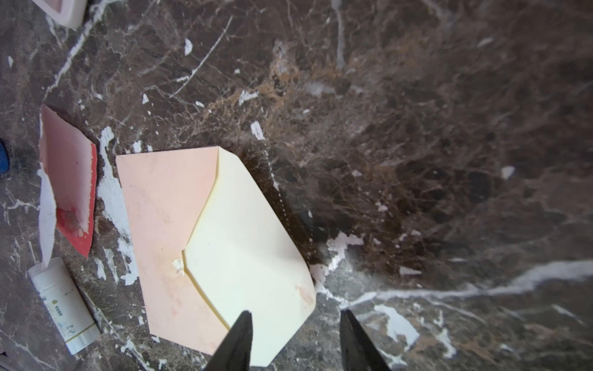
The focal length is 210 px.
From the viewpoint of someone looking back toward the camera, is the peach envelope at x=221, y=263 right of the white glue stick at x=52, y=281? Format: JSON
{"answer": "no"}
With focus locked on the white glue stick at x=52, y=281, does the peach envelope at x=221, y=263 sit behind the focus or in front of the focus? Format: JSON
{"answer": "in front of the focus"}
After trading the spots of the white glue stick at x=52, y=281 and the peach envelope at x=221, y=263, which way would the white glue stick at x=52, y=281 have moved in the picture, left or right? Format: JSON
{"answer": "right"}
